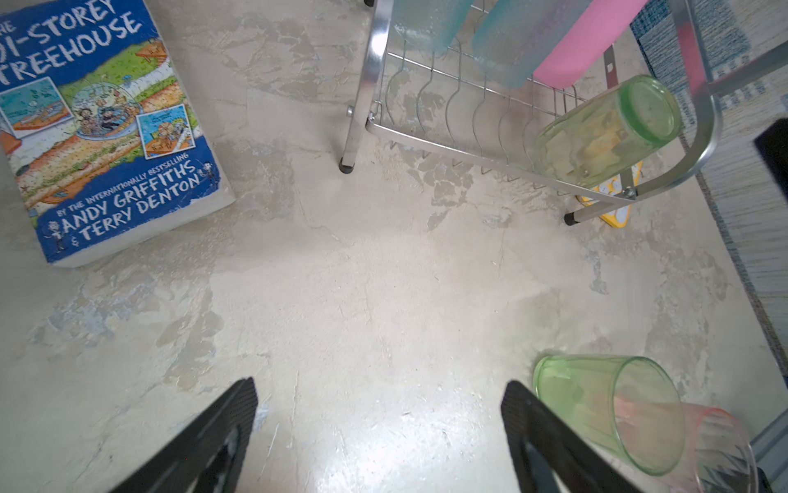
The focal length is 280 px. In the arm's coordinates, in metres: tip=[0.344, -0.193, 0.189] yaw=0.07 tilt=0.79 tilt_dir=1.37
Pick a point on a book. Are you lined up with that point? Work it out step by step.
Book: pixel (107, 127)
Where the gripper would land if lowered straight down: (325, 353)
Error right in the picture: about -0.185 m
Error up in the picture: about 0.166 m
Picture right, in the arm's axes = (cos(yaw), sin(yaw)) = (cos(0.07), sin(0.07)) = (0.998, 0.070)
Picture up, in the arm's axes = (-sin(yaw), cos(yaw)) = (-0.070, 0.998)
Move = error right * picture right + error up * picture up = -0.185 * (0.998, 0.070) + 0.166 * (-0.070, 0.998) = (-0.196, 0.153) m
New position = tip + move = (0.344, -0.193) + (-0.196, 0.153) = (0.148, -0.040) m
Distance to move = sqrt((-0.196)^2 + 0.153^2) = 0.249 m
Lined up (within 0.02 m)? 0.249 >= 0.02, so no
